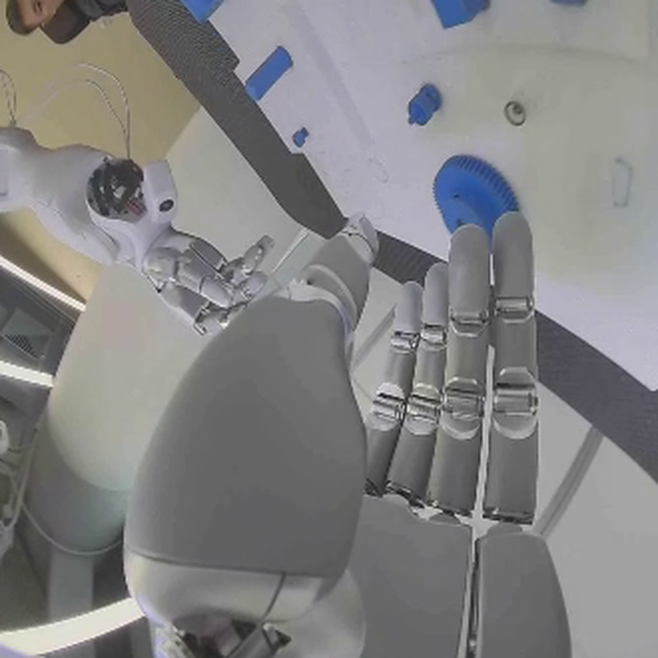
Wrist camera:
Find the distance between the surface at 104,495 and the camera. By my estimate, the surface at 104,495 is 1.28 m from the camera.
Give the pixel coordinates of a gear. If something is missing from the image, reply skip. 477,188
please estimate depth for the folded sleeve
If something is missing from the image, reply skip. skip
